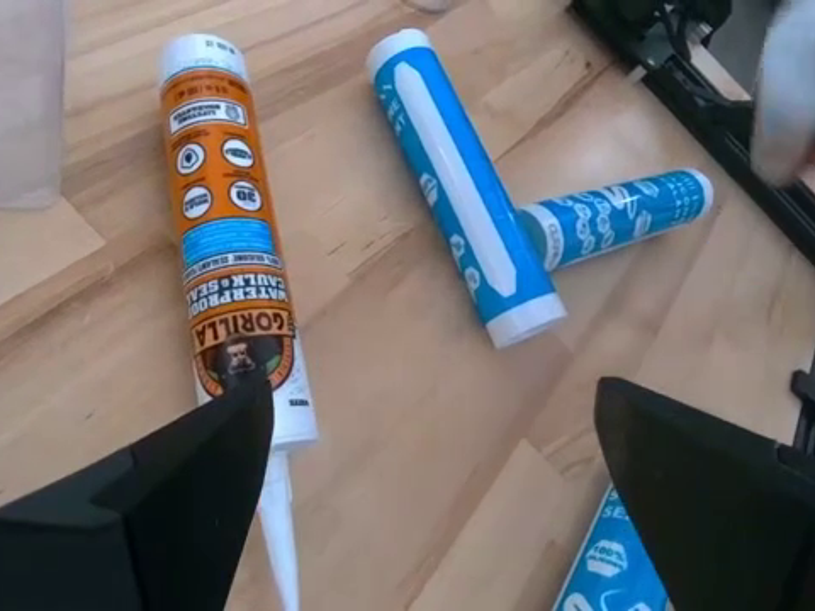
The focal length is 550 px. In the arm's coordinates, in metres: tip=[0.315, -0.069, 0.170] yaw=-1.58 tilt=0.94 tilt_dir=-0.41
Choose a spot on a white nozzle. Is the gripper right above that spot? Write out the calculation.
White nozzle: at (275, 499)
Going straight down, the gripper lands at: (226, 516)
Offset right in the picture ≈ 0.013 m
Offset up in the picture ≈ 0.004 m
Picture right, in the arm's axes = (cos(yaw), sin(yaw)) = (cos(-1.58), sin(-1.58)) = (-0.009, -1.000)
Picture up, in the arm's axes = (-sin(yaw), cos(yaw)) = (1.000, -0.009)
Move = offset right × picture right + offset up × picture up = 0.013 × (-0.009, -1.000) + 0.004 × (1.000, -0.009) = (0.004, -0.013) m
Target = tip + move = (0.315, -0.069) + (0.004, -0.013) = (0.319, -0.082) m
Length of the move = √(0.004² + (-0.013)²) = 0.014 m
Lined up (within 0.02 m)? 0.014 < 0.02, so yes
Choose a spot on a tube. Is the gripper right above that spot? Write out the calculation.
Tube: at (245, 338)
Going straight down, the gripper lands at: (226, 516)
Offset right in the picture ≈ -0.013 m (measured in the arm's xy plane; from this camera angle, the point appears right of the landing spot)
Offset up in the picture ≈ 0.065 m
Picture right, in the arm's axes = (cos(yaw), sin(yaw)) = (cos(-1.58), sin(-1.58)) = (-0.009, -1.000)
Picture up, in the arm's axes = (-sin(yaw), cos(yaw)) = (1.000, -0.009)
Move = offset right × picture right + offset up × picture up = -0.013 × (-0.009, -1.000) + 0.065 × (1.000, -0.009) = (0.065, 0.012) m
Target = tip + move = (0.315, -0.069) + (0.065, 0.012) = (0.380, -0.057) m
Length of the move = √(0.065² + 0.012²) = 0.066 m
Lined up (within 0.02 m)? 0.066 ≥ 0.02, so no
